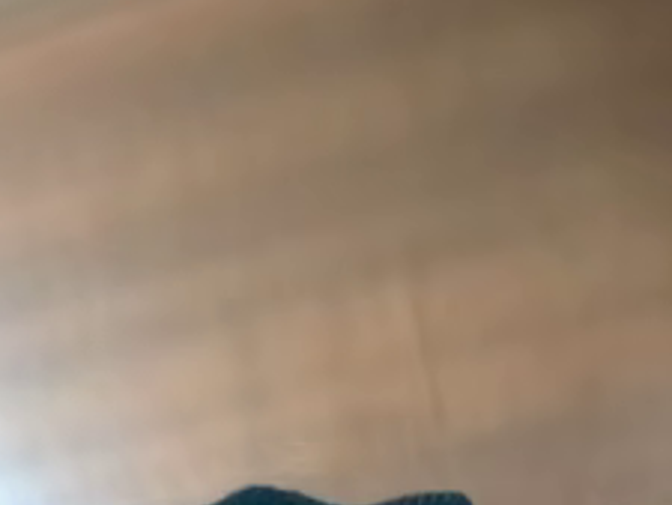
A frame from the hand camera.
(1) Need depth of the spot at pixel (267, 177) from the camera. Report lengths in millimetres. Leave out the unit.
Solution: 636
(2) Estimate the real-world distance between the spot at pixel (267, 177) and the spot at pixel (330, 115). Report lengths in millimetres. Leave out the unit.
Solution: 60
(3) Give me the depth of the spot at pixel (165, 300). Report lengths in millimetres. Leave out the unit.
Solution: 615
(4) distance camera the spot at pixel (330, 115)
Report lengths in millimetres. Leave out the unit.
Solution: 645
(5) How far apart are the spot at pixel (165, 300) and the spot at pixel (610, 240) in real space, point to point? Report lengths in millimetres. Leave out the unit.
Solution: 274
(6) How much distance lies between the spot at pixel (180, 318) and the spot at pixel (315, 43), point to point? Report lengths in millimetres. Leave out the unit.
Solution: 214
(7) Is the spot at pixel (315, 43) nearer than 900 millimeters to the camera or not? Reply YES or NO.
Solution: YES
